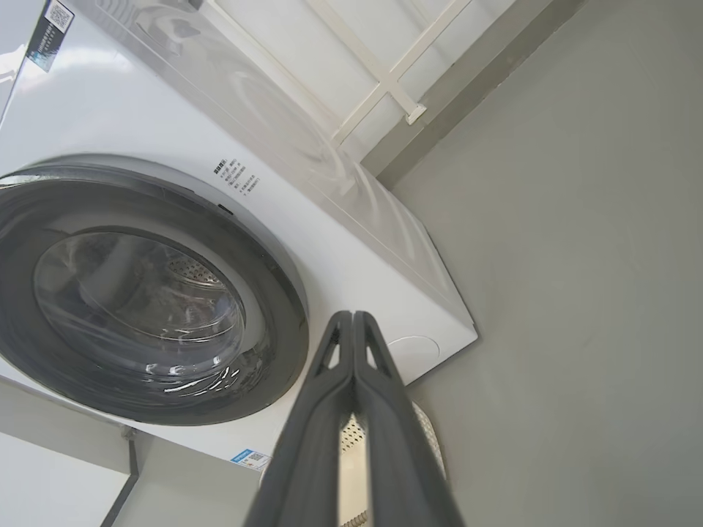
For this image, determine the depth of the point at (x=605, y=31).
0.806 m.
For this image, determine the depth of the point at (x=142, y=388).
0.576 m.
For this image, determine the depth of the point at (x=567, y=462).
0.404 m.
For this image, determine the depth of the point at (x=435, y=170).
1.060 m.
